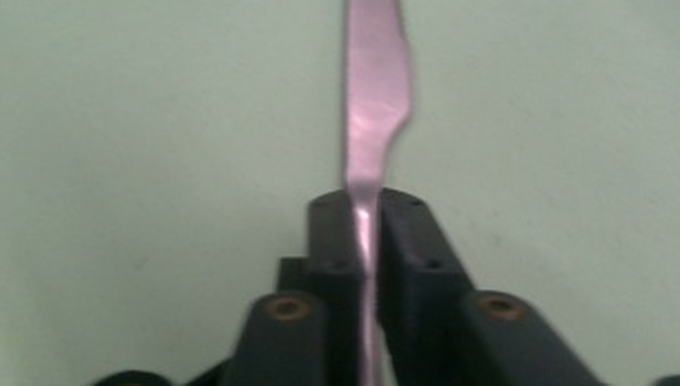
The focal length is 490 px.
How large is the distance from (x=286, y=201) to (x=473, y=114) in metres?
0.064

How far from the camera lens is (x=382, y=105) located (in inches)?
6.11

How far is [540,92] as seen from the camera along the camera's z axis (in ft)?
0.506

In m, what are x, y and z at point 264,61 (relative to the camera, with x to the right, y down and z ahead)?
(-0.026, -0.045, 0.165)

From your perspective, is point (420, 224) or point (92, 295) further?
point (92, 295)

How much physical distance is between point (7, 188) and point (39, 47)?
0.054m

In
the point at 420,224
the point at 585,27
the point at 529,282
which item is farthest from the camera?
the point at 585,27

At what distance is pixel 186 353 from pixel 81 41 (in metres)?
0.119

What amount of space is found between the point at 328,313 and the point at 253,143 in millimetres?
92

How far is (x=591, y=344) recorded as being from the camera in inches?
5.18

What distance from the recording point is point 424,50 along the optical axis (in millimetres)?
162

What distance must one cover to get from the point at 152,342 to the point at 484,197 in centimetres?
10.7

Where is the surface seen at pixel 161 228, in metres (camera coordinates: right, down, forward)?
(-0.056, 0.011, 0.149)

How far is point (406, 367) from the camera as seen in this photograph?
76 mm

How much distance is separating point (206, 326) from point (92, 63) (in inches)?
4.06

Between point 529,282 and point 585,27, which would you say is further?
point 585,27

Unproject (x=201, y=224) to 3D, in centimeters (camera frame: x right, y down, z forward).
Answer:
(-4.3, 1.0, 14.9)

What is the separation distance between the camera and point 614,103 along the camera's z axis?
0.497 feet

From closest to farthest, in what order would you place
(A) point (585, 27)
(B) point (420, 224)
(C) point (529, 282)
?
(B) point (420, 224), (C) point (529, 282), (A) point (585, 27)

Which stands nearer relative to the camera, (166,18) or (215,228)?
(215,228)

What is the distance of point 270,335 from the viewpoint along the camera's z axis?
0.063m

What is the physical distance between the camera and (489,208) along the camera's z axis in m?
0.145

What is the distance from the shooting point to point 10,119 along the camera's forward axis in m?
0.164
